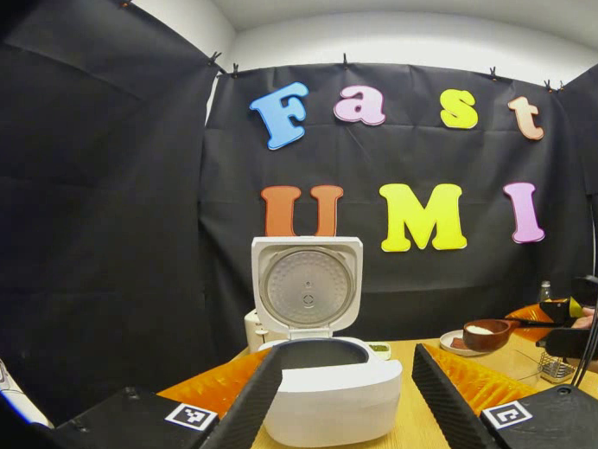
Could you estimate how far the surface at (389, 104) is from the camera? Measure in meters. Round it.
About 1.06 m
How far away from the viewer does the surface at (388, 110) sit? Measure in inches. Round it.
About 42 in
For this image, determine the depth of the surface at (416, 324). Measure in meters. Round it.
About 0.93 m
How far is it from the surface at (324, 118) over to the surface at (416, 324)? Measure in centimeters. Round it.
About 103 cm
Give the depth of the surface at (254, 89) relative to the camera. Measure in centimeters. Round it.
About 116 cm
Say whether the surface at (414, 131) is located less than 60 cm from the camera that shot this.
No
